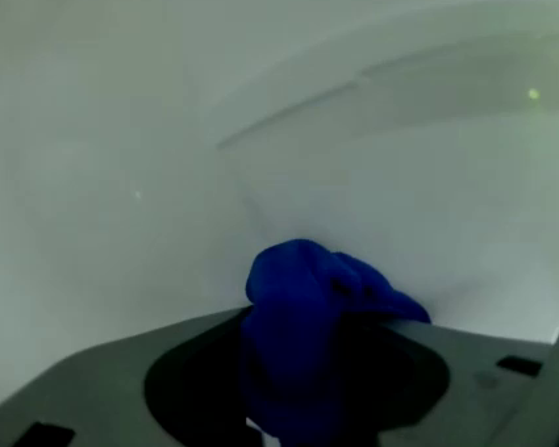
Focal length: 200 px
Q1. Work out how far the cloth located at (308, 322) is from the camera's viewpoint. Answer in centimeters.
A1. 7.9 centimeters

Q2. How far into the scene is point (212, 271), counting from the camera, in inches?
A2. 4.4 inches

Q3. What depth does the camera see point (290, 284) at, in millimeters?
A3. 86 millimeters

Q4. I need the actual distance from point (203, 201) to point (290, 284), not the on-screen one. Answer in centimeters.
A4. 6.4 centimeters

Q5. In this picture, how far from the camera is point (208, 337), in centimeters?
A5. 6.3 centimeters

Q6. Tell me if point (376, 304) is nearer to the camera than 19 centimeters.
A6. Yes

